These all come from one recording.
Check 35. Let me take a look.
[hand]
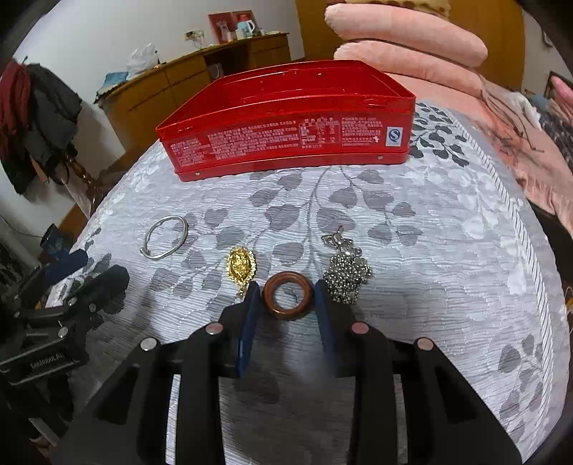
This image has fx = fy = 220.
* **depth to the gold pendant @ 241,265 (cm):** 13.9
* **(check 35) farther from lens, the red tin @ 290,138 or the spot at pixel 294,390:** red tin @ 290,138
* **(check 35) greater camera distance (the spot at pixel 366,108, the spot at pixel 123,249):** spot at pixel 123,249
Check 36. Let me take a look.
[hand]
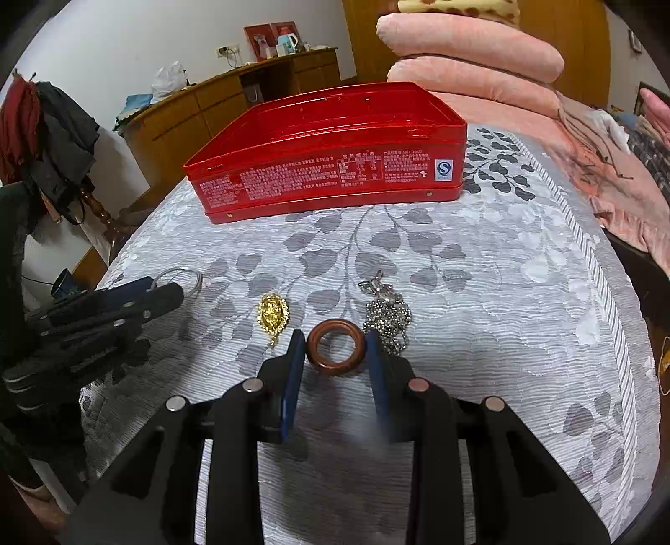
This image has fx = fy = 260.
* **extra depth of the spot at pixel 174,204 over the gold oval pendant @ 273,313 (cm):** 13.9
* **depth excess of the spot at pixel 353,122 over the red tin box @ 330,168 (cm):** 16.1
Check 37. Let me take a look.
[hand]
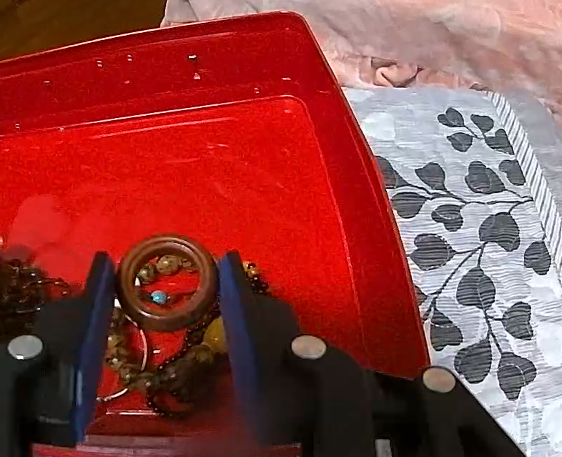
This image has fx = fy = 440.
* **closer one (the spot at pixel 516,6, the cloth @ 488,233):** cloth @ 488,233
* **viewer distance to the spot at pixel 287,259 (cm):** 22.8
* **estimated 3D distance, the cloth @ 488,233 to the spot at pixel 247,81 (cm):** 18.2
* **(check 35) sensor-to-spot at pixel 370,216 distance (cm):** 15.1
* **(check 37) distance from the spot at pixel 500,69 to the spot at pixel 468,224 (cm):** 43.0
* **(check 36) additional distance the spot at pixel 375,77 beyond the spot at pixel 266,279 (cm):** 275.2
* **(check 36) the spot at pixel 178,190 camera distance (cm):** 32.1
